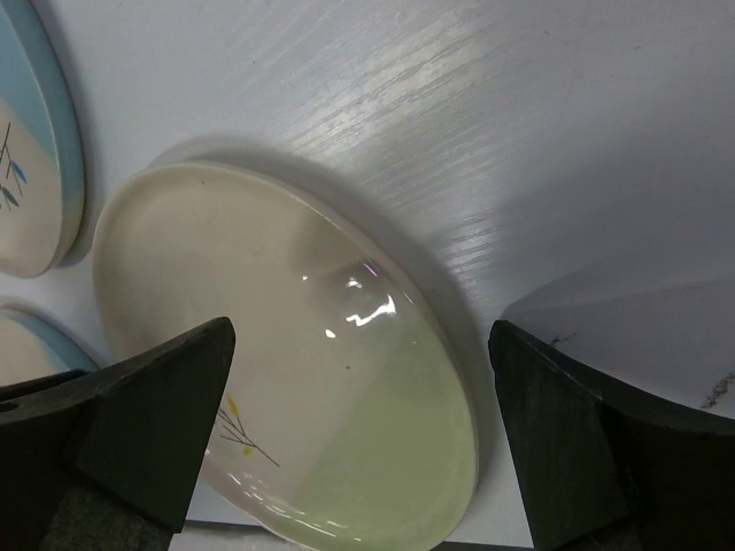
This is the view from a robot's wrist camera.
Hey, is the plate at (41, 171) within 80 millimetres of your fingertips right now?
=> Nope.
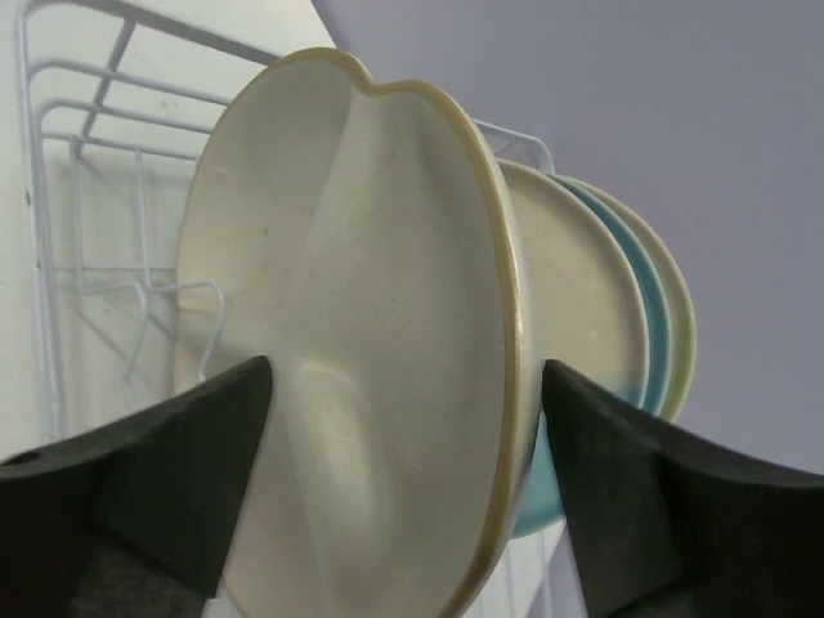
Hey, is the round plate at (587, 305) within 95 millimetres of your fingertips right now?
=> Nope.
